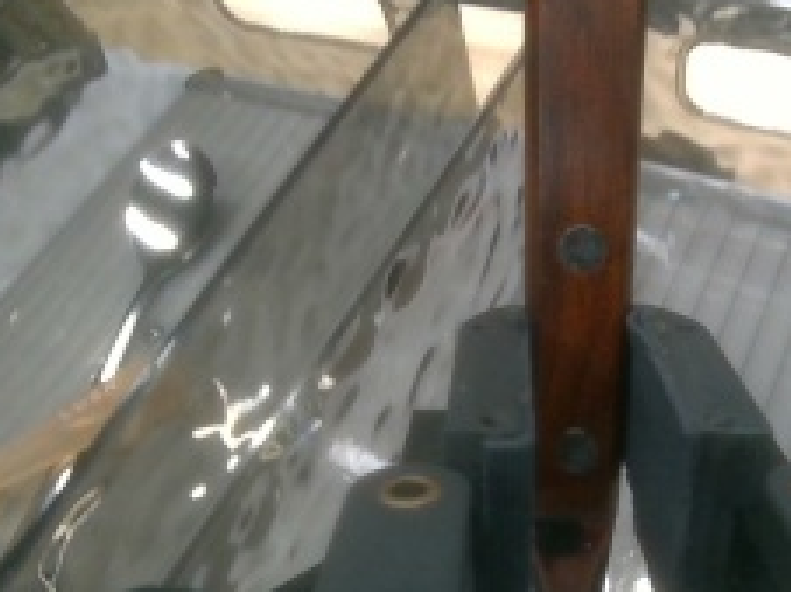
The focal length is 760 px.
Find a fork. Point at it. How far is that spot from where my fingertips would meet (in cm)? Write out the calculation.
Where the fingertips would meet: pixel (570, 364), depth: about 11.2 cm
Fork: pixel (582, 162), depth: about 8.2 cm
Ahead = object depth - fingertip depth = 8.2 - 11.2 = -3.0 cm
Right of the fingertips: about -0.1 cm
Down from the fingertips: about -2.3 cm
Distance = sqrt(ahead^2 + right^2 + down^2) = sqrt((-3.0)^2 + (-0.1)^2 + (-2.3)^2) = 3.8 cm
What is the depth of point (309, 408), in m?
0.167
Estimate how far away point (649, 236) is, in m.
0.268
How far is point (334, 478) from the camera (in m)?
0.185
